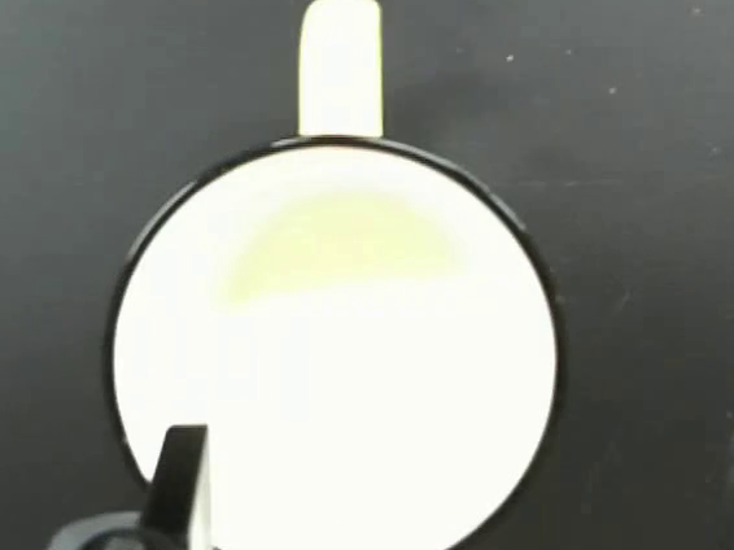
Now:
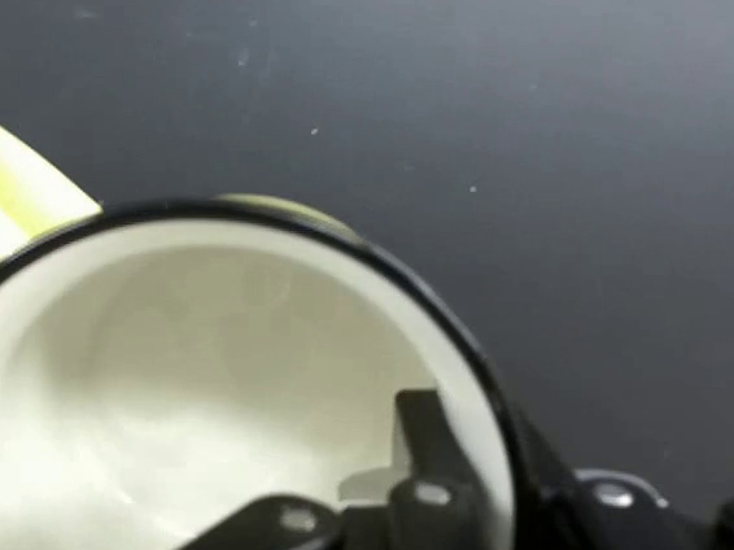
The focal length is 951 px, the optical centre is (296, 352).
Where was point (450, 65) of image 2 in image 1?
out of view
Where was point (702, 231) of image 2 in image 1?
out of view
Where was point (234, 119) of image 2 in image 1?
out of view
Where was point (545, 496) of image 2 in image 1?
on the gripper
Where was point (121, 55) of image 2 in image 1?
out of view
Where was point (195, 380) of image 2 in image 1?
out of view
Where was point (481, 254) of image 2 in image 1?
out of view
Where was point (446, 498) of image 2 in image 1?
on the gripper
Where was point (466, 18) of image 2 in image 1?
out of view
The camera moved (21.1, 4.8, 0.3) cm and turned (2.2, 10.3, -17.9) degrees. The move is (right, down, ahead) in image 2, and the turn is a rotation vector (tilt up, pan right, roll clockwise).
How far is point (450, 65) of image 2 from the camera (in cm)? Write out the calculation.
Match in image 1: out of view, so can't triangulate
Estimated depth ≈ 27.2 cm
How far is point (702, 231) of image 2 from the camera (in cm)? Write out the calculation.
Match in image 1: out of view, so can't triangulate
Estimated depth ≈ 28.0 cm
